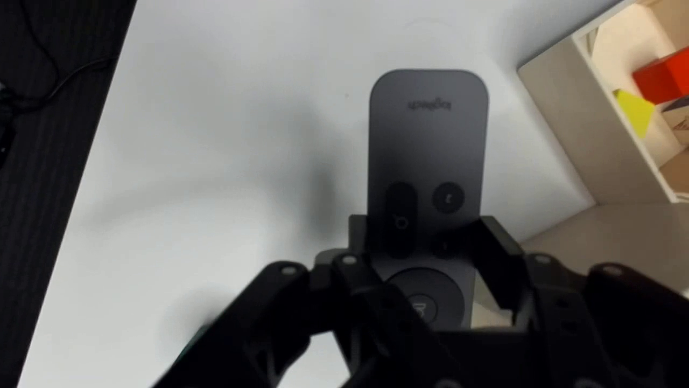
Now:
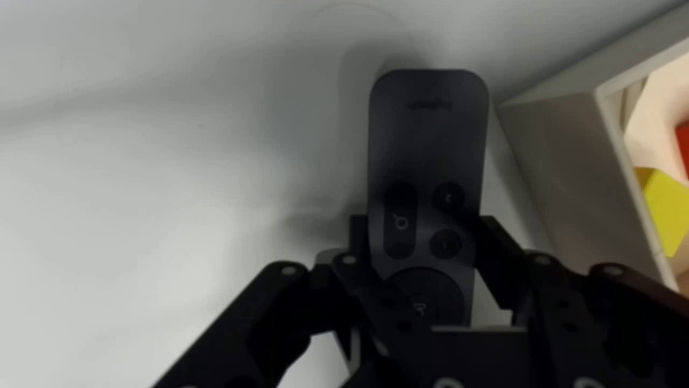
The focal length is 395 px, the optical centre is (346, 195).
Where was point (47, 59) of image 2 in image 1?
[263, 69]
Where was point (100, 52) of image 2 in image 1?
[290, 62]
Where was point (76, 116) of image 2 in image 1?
[279, 98]
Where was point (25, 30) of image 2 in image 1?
[251, 55]
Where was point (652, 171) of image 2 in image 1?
[619, 91]
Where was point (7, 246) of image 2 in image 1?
[243, 177]
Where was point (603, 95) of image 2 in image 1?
[577, 37]
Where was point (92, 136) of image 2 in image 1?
[288, 109]
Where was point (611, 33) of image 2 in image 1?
[579, 21]
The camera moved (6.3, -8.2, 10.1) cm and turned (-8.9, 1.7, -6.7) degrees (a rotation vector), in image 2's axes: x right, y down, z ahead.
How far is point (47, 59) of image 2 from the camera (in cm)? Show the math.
Same point in image 1: (263, 69)
Lens distortion: small
With the camera's turn undone = (263, 69) rotated by (8.9, -1.7, 6.7) degrees = (265, -14)
Disparity in x = 265 - 47 = 218 px
Pixels from centre = 265 - 346 = -81 px
Depth = (focal length · move right - pixels from centre · move ahead) / disparity = (395 · 6.3 - (-81) · 10.1) / 218 = (2488.5 - (-818.1)) / 218 = 3306.6 / 218 = 15.2 cm
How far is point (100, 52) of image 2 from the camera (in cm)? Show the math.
Same point in image 1: (290, 62)
Lens distortion: small
With the camera's turn undone = (290, 62) rotated by (8.9, -1.7, 6.7) degrees = (295, -18)
Disparity in x = 295 - 100 = 195 px
Pixels from centre = 295 - 346 = -51 px
Depth = (focal length · move right - pixels from centre · move ahead) / disparity = (395 · 6.3 - (-51) · 10.1) / 195 = (2488.5 - (-515.1)) / 195 = 3003.6 / 195 = 15.4 cm
